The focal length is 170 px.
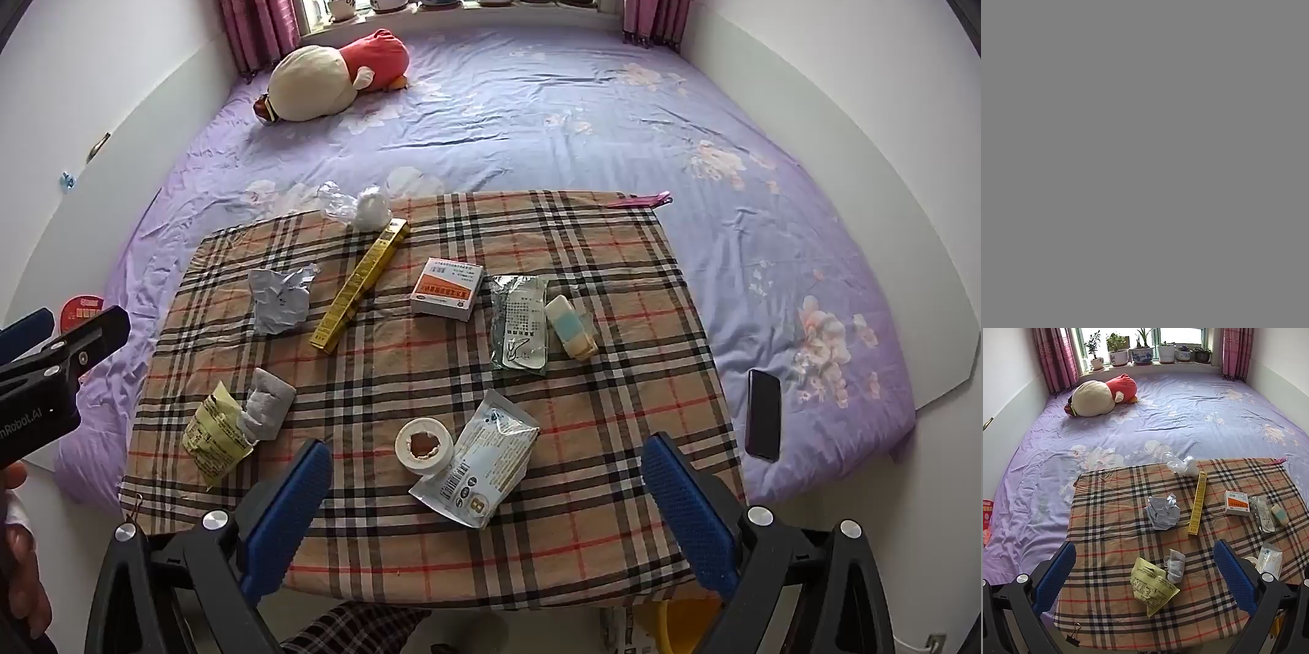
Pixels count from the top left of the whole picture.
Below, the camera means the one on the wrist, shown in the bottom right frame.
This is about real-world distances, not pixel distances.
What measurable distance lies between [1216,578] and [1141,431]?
33.63 inches

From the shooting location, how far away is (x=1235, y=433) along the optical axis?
889mm

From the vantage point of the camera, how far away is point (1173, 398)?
46.32 inches

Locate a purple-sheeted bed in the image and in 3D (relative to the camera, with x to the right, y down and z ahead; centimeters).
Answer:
(1174,416), at (18.0, -47.6, 101.4)

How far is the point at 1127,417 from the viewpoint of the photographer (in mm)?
1038

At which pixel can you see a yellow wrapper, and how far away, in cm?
(1151, 584), 21.3 cm

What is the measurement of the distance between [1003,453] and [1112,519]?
0.999 m

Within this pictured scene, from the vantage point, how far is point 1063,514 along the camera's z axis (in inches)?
24.03

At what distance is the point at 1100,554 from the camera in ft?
0.944

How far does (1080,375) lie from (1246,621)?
205.7cm

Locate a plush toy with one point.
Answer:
(1101, 395)

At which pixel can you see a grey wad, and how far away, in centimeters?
(1175,565), 24.2 centimeters

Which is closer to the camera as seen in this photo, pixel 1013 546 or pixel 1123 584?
pixel 1123 584

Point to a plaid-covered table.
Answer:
(1118,622)

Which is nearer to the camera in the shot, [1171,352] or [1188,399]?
[1188,399]

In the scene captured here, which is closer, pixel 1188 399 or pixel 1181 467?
pixel 1181 467

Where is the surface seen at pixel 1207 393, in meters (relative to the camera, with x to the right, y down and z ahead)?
(0.528, -0.839, 1.232)

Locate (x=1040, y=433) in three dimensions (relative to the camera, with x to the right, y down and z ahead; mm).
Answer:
(-758, -417, 1010)

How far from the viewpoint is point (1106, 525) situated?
323 mm

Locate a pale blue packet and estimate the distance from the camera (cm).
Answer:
[1270, 558], 23.4 cm

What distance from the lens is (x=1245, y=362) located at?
1.214m

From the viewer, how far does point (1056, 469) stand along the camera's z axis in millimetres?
760

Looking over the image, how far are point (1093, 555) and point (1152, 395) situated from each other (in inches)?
51.06
